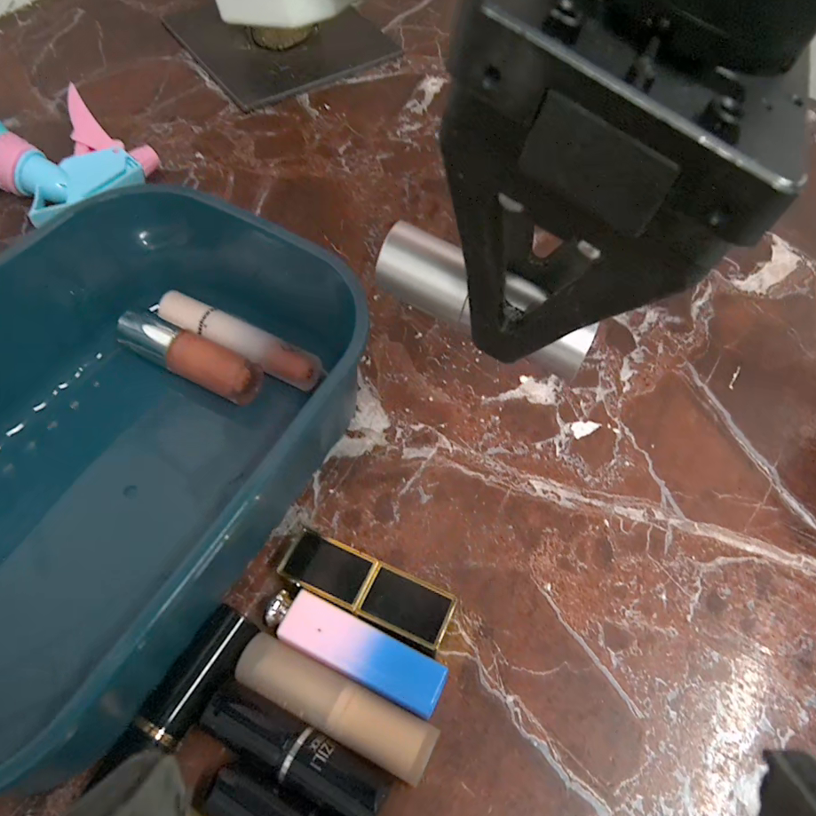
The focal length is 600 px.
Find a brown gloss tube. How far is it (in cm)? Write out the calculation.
Pixel: (171, 347)
Opposite edges: (119, 320), (258, 389)
Size in the image = √((258 - 119)² + (389 - 320)²) = 155 px
Actual size ≈ 8.0 cm
Depth = focal length × actual size / size in the image = 600 × 8.0 / 155 = 31.0 cm
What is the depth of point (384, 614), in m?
0.247
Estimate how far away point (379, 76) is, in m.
0.482
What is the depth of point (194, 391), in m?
0.315
